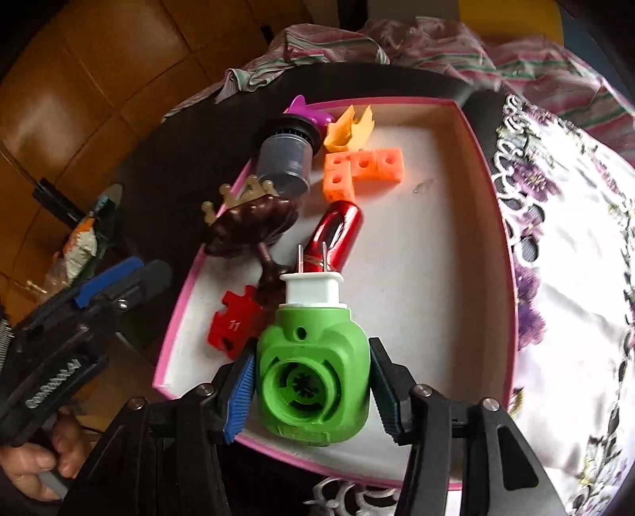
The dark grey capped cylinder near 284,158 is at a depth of 0.162 m.
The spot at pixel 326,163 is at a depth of 0.170 m.
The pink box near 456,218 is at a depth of 0.143 m.
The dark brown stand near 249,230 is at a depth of 0.130 m.
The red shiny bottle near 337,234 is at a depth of 0.140 m.
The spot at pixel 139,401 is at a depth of 0.062 m.
